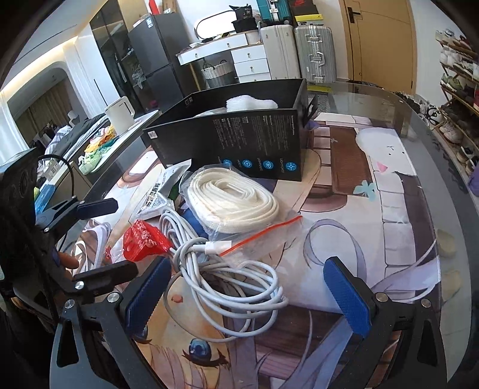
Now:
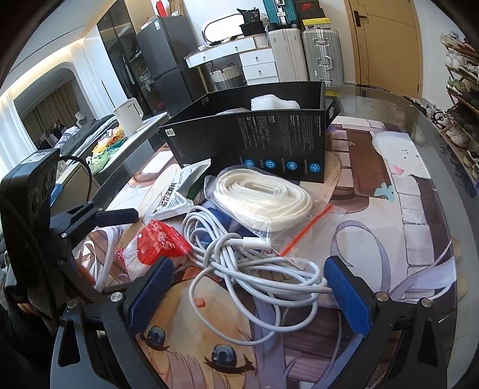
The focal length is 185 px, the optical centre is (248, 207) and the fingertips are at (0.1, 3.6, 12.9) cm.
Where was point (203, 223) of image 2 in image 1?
[172, 225]
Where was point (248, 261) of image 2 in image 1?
[215, 263]
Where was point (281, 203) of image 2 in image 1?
[249, 206]
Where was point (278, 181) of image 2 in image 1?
[248, 183]
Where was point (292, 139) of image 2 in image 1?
[267, 139]
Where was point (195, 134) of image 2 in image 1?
[176, 135]
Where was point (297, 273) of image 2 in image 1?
[258, 276]
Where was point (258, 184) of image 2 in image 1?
[230, 185]
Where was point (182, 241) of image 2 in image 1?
[163, 240]
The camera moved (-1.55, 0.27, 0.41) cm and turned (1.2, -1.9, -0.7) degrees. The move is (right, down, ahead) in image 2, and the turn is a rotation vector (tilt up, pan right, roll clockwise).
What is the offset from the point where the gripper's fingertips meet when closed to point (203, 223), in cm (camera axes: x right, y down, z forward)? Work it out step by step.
Same point in image 1: (172, 225)
Lens distortion: too large to triangulate
Estimated depth ≈ 14.2 cm
Right of the camera ≈ -3.6 cm
Down from the camera ≈ 1.3 cm
Offset = (right, down, depth) − fingertips = (-3.6, 1.3, 14.2) − (0.1, 3.6, 12.9) = (-3.7, -2.3, 1.3) cm
Would the fingertips close on that exact spot? no
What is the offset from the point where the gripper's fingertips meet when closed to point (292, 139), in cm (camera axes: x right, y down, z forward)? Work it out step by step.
Same point in image 1: (267, 139)
Lens distortion: too large to triangulate
Estimated depth ≈ 14.2 cm
Right of the camera ≈ 3.7 cm
Down from the camera ≈ -5.6 cm
Offset = (right, down, depth) − fingertips = (3.7, -5.6, 14.2) − (0.1, 3.6, 12.9) = (3.6, -9.2, 1.3) cm
Would the fingertips close on that exact spot? no
